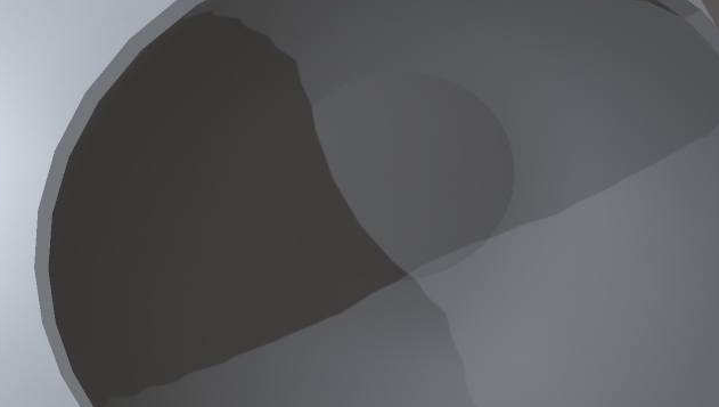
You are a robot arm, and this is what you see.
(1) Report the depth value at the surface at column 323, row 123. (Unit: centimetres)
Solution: Approx. 23.8 centimetres
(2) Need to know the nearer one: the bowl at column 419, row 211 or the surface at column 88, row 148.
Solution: The surface at column 88, row 148
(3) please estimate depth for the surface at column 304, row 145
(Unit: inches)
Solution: Approx. 9.5 inches
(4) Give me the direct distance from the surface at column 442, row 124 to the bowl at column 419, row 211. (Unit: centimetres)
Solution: Approx. 2.8 centimetres
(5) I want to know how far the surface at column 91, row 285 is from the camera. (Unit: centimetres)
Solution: Approx. 20.9 centimetres
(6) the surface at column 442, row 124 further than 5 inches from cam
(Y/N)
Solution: Y
